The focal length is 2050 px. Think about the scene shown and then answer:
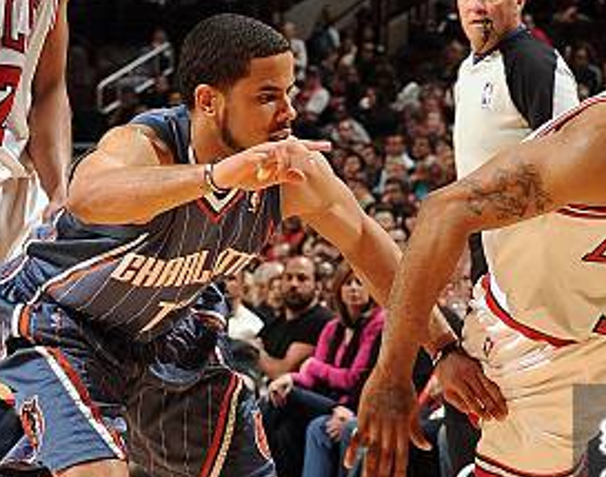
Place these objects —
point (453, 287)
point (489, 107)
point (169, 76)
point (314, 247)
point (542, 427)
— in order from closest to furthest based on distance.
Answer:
point (542, 427)
point (489, 107)
point (453, 287)
point (314, 247)
point (169, 76)

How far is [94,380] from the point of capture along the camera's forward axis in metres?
4.51

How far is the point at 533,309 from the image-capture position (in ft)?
15.6

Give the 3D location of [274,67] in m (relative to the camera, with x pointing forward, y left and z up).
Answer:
(4.38, 0.06, 0.36)

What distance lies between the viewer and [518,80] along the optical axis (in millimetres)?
6216

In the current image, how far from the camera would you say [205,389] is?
15.3 ft

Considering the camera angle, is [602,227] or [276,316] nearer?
[602,227]

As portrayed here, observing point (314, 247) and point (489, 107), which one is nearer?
point (489, 107)

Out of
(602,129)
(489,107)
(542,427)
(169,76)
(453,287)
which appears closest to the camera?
(602,129)

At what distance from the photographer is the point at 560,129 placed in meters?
4.18

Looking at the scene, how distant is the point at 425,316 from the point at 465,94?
2473 millimetres

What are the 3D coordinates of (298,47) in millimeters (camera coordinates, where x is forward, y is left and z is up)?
(19351, 40, 1795)

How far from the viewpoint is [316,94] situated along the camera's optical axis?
18.2m

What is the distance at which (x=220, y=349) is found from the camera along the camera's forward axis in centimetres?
486

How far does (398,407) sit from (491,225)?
0.41m

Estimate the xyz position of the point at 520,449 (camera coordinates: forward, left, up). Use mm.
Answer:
(4901, -523, -508)

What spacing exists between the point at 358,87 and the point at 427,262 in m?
14.8

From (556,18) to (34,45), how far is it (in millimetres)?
13944

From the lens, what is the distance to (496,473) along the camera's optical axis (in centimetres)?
499

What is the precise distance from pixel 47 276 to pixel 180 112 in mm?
468

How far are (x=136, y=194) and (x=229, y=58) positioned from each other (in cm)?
43

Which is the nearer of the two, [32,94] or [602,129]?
[602,129]

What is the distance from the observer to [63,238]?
459cm
